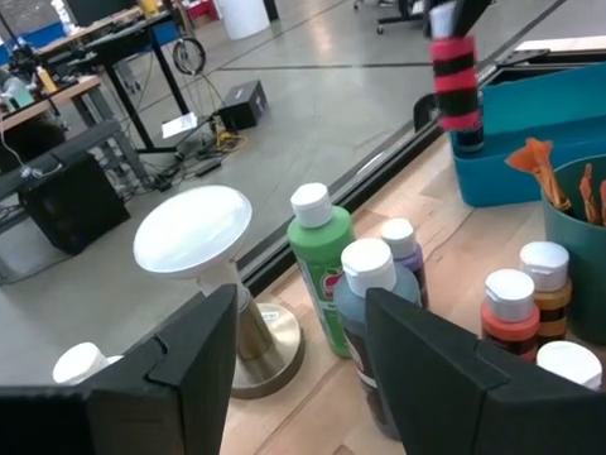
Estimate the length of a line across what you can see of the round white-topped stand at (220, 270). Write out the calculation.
True size ≈ 18.9 cm
Opposite edges: (169, 199), (295, 373)
Apparent size = √((295 - 169)² + (373 - 199)²) = 215 px
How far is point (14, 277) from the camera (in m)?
2.594
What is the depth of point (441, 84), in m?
0.341
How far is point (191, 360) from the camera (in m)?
0.066
